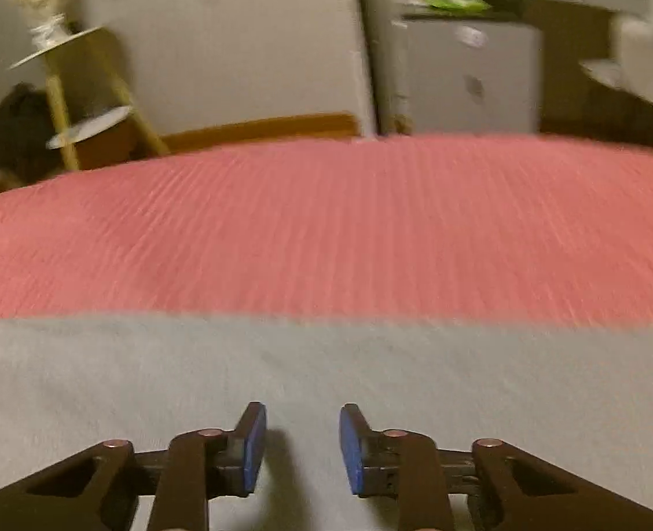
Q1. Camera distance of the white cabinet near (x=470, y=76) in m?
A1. 1.19 m.

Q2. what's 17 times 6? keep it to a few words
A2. it's 102

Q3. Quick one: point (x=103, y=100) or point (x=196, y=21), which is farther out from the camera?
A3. Point (x=103, y=100).

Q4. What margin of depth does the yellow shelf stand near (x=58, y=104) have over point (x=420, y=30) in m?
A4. 0.55 m.

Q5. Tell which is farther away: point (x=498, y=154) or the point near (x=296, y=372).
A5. Point (x=498, y=154).

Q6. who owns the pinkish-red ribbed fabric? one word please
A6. unknown

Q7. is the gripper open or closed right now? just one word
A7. open

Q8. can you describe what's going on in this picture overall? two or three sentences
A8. a dark gripper with blue-tipped fingers is held over a light grey cloth surface, with a wide stretch of pinkish-red ribbed fabric just beyond it. the blurry background looks like a room, with a yellow-legged stand on the left and a pale cabinet-like box towards the right.

